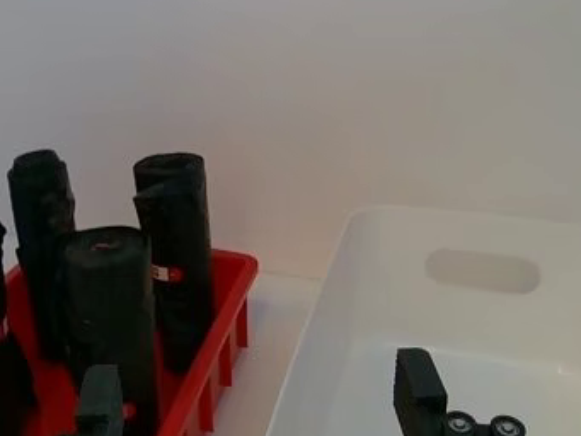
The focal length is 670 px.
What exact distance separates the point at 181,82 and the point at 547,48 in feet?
0.962

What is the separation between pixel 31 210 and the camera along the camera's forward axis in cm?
44.0

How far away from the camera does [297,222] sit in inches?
24.00

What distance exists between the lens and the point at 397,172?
22.33 inches

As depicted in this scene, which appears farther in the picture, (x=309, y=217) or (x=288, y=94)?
(x=309, y=217)

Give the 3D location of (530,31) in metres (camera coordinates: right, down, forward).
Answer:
(0.176, -0.137, 0.496)

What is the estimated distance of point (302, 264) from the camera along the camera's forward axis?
0.629m

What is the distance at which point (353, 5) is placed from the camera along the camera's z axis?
0.514 m

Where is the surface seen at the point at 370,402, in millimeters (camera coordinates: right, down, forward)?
(54, 126, 475)

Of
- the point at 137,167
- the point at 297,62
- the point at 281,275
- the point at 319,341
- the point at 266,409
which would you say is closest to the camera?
the point at 319,341

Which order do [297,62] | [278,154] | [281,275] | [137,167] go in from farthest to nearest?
1. [281,275]
2. [278,154]
3. [297,62]
4. [137,167]

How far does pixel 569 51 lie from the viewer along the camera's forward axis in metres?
0.497

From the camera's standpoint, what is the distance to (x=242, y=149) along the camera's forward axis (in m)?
0.588

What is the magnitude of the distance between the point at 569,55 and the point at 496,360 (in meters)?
0.231

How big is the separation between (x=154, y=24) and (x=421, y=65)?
8.82 inches

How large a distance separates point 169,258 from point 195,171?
0.062 m

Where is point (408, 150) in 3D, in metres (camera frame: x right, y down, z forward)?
(0.096, -0.056, 0.557)

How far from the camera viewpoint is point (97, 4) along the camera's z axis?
0.556 metres

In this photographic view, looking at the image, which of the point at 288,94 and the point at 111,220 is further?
the point at 111,220

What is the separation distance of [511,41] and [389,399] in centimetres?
27.5

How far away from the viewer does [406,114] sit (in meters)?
0.544

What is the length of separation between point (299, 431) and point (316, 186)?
267 mm
